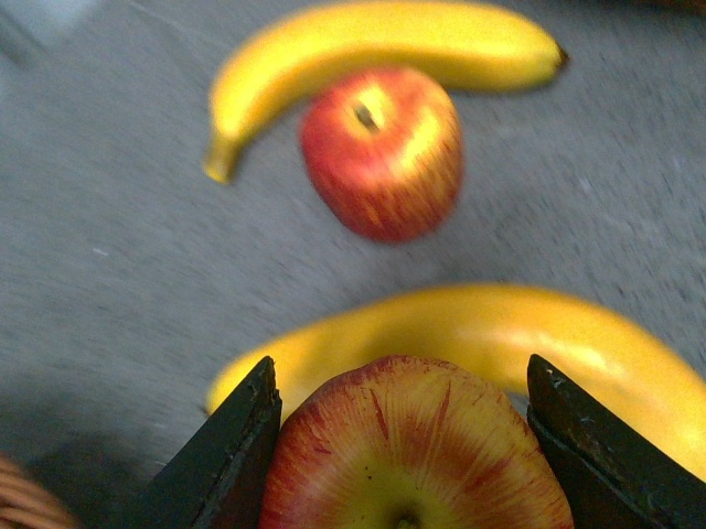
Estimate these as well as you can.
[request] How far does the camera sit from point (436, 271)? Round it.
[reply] About 0.21 metres.
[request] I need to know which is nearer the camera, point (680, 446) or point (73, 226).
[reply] Point (680, 446) is closest.
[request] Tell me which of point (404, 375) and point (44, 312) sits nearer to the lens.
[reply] Closer: point (404, 375)
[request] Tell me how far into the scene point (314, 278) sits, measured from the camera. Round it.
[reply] Maybe 0.22 metres.
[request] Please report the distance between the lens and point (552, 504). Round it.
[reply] Estimated at 0.07 metres.
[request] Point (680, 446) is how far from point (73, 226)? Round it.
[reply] 0.32 metres or so.
